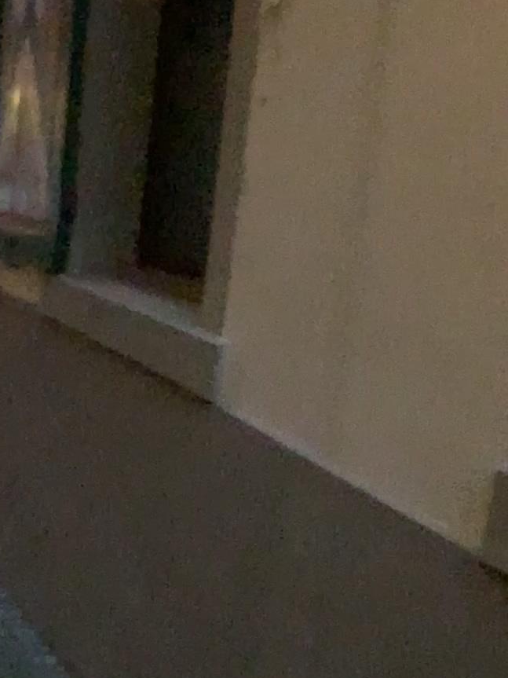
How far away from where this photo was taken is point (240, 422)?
8.99 feet

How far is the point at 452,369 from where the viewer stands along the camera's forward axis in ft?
6.84

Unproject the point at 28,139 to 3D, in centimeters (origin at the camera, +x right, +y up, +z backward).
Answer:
(-75, 66, -422)

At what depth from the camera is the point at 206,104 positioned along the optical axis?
3.77 meters

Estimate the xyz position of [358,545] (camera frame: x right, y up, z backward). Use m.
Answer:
(0.19, -0.37, -2.27)

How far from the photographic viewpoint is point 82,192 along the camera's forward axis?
387 centimetres

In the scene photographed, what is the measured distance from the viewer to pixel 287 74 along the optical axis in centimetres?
266

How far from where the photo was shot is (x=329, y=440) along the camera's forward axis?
2.43 metres

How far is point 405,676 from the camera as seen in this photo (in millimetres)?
2103

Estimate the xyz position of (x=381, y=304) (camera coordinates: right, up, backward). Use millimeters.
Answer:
(234, 63, -2291)

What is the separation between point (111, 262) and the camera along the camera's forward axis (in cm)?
380

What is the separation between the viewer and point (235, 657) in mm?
2661
